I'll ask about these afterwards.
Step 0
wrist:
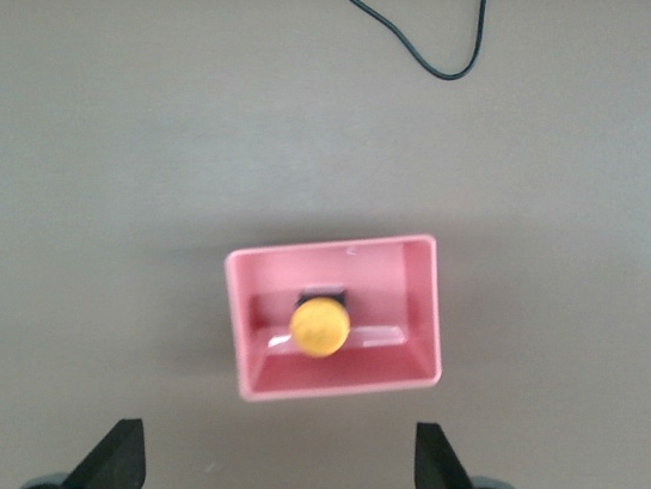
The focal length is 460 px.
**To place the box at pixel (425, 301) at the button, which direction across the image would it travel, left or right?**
Left.

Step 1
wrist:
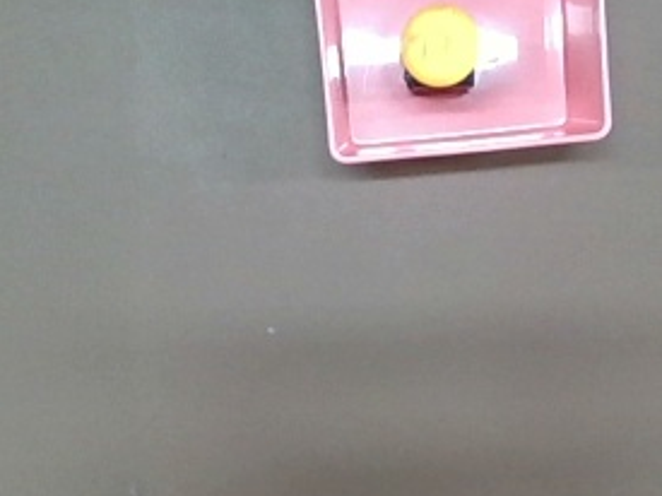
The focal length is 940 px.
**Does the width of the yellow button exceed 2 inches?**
No.

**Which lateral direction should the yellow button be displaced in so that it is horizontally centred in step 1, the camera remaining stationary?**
Left.

